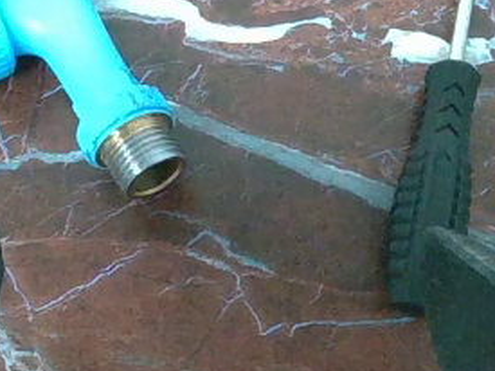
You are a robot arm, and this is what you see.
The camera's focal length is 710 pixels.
> I'd like the distance from the camera to the screwdriver at [434, 179]. Answer in inches. Tell me briefly.
7.5 in.
> I'd like the distance from the camera to the blue pipe fitting at [36, 25]. Answer in inches. Tell me briefly.
7.8 in.
> I'd like the distance from the camera to point [272, 216]. Answer in inches. Tell me briefly.
8.0 in.
> I'd like the distance from the camera to point [452, 94]. Answer in inches. Tell me briefly.
7.9 in.
> I'd like the distance from the camera to point [283, 262]. Answer in inches. Tell me briefly.
7.8 in.
